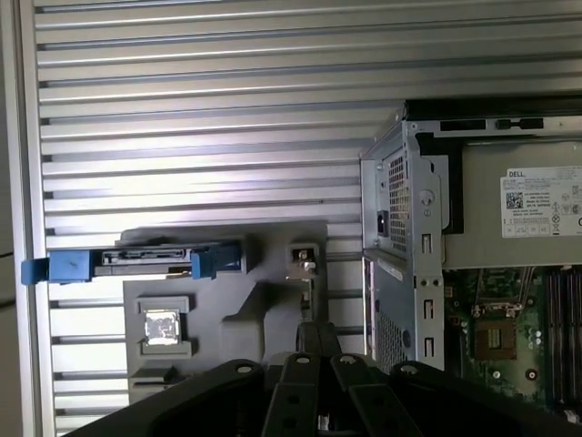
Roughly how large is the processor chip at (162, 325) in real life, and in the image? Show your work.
Actual span ≈ 3.7 cm
Opposite edges: (162, 309), (162, 345)
Span in pixels = 345 − 309 = 36 px
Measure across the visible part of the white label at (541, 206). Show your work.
Actual span ≈ 4.2 cm
Opposite edges: (540, 167), (542, 235)
Span in pixels = √((542 − 540)² + (235 − 167)²) = 68 px
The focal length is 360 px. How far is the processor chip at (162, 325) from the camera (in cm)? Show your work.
Depth = focal length × actual span / span in pixels = 360 × 3.7 / 36 = 37.0 cm
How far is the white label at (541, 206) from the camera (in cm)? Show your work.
Depth = focal length × actual span / span in pixels = 360 × 4.2 / 68 = 22.2 cm
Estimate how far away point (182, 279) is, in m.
0.374
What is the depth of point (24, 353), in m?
0.389
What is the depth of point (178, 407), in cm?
9.1
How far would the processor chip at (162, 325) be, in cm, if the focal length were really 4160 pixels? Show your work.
Depth = focal length × actual span / span in pixels = 4160 × 3.7 / 36 = 427.6 cm
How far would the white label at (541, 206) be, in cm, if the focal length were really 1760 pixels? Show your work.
Depth = focal length × actual span / span in pixels = 1760 × 4.2 / 68 = 108.7 cm
